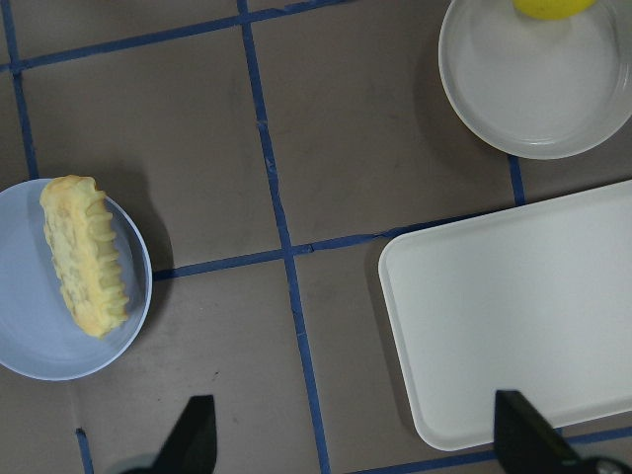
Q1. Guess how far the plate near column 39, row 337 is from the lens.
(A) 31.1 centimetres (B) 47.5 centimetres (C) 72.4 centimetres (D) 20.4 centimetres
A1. B

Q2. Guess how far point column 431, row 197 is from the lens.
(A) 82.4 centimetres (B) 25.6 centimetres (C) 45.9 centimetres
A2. C

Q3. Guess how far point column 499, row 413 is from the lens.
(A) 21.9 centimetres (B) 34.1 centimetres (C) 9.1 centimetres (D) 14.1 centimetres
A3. D

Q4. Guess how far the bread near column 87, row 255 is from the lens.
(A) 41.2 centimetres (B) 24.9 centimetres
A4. A

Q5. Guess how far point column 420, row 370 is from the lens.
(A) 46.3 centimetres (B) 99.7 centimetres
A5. A

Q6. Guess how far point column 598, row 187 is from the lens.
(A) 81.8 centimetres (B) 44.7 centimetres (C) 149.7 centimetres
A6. B

